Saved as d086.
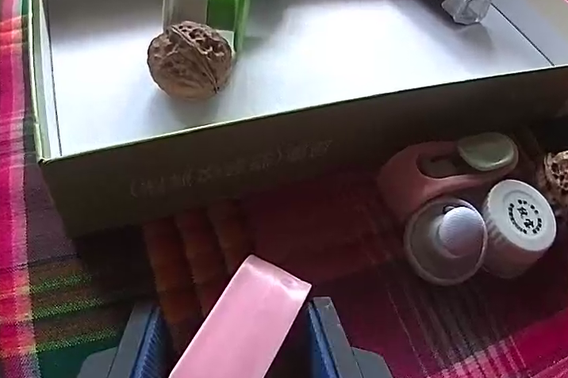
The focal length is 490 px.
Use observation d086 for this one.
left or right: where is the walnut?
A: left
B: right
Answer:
A: left
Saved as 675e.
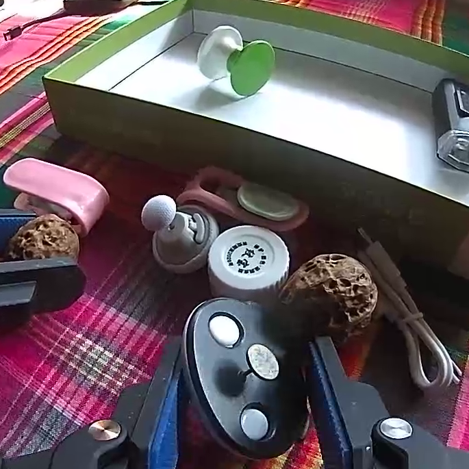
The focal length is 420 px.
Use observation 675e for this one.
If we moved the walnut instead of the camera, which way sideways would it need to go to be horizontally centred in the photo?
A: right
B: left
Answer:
B: left
